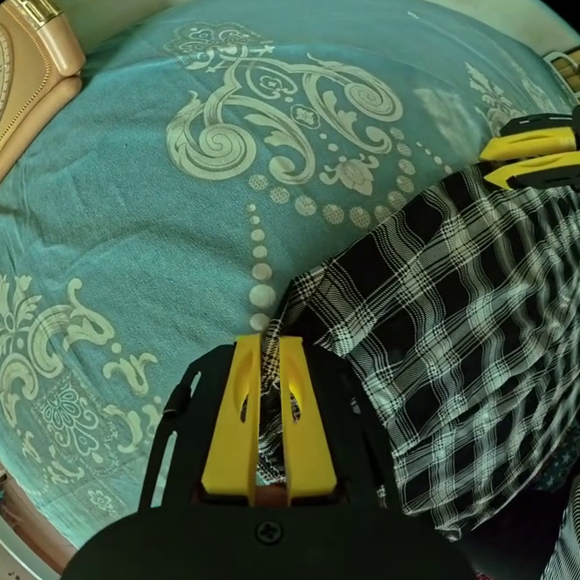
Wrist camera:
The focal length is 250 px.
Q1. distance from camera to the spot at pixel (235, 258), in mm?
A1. ~184 millimetres

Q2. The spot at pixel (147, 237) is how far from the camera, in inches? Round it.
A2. ~7 inches

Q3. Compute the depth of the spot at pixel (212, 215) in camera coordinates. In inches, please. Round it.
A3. ~7 inches

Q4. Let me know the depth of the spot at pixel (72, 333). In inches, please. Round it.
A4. ~6 inches

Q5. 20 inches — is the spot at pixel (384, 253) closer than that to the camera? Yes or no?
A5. yes

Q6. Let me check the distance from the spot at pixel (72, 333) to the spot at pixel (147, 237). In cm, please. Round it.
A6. ~11 centimetres

